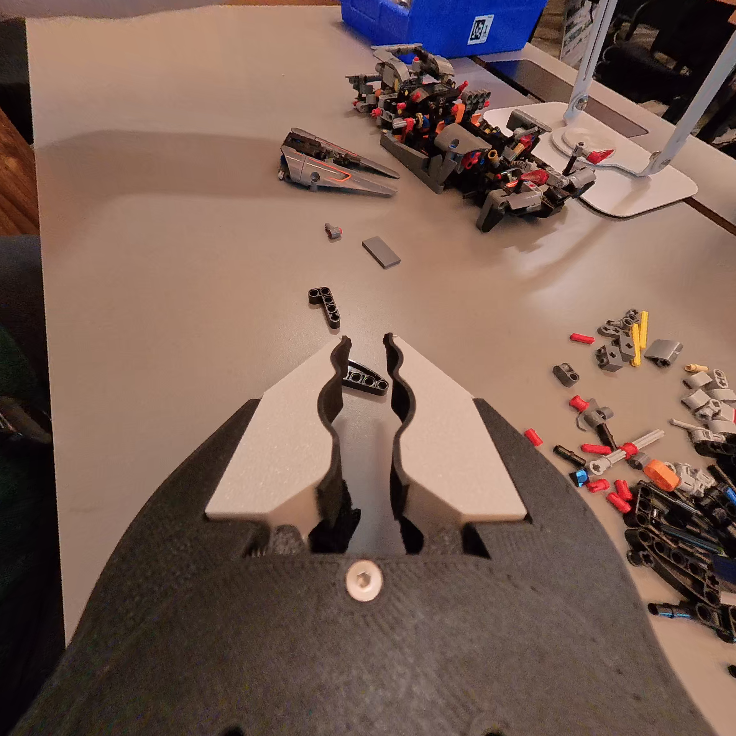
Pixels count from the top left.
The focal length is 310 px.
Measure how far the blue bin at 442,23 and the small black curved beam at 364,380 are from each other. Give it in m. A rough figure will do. 0.56 m.
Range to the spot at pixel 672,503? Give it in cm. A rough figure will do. 16 cm.
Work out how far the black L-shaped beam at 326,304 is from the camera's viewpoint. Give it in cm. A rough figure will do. 21 cm.
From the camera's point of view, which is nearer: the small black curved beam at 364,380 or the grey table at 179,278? The small black curved beam.
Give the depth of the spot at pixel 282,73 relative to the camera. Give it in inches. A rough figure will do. 16 in.
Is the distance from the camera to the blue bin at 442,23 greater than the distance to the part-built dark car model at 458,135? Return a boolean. True
